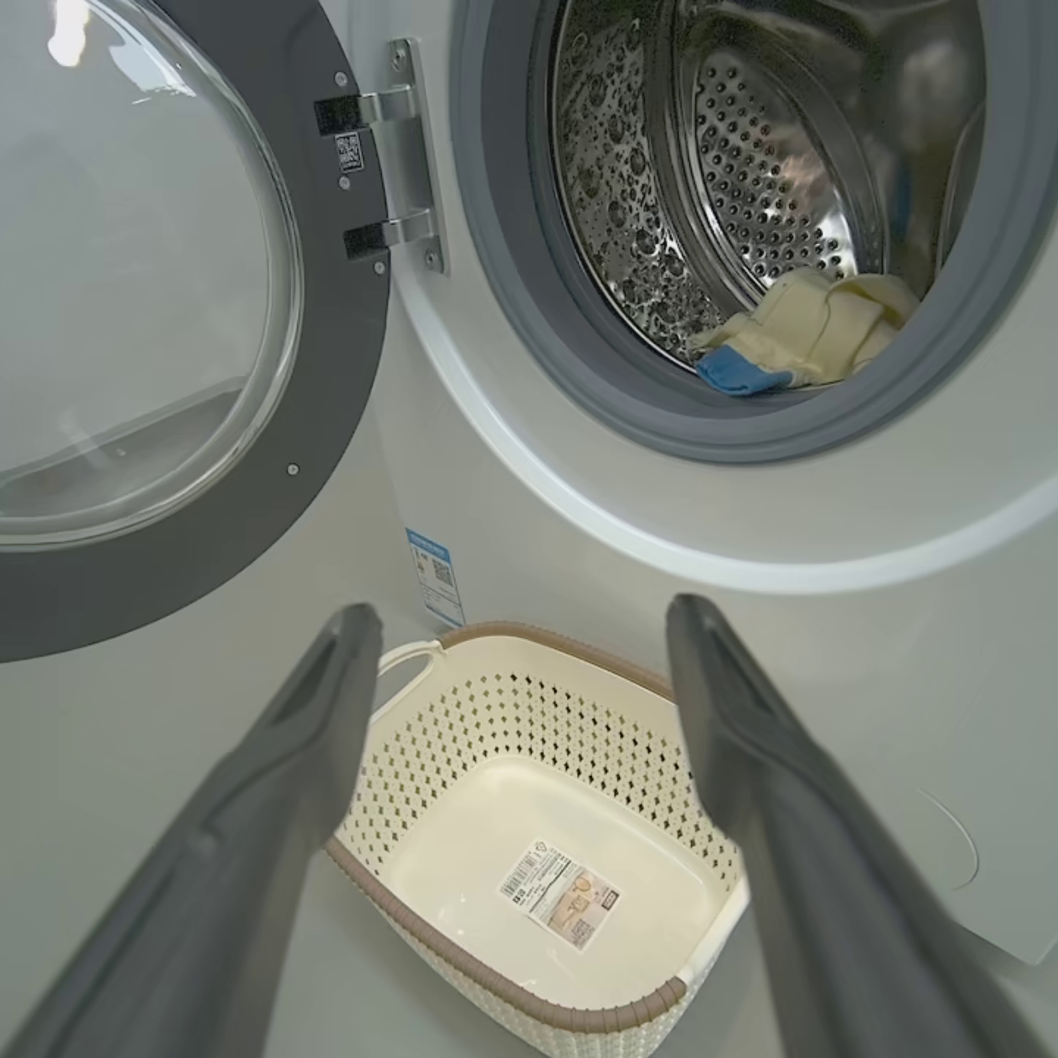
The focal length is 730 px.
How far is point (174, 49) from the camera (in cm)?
37.8
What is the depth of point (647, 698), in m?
0.53
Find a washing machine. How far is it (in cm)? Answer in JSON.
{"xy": [138, 306], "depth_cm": 42.3}
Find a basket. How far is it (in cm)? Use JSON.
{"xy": [544, 864], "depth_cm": 56.0}
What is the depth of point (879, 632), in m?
0.39
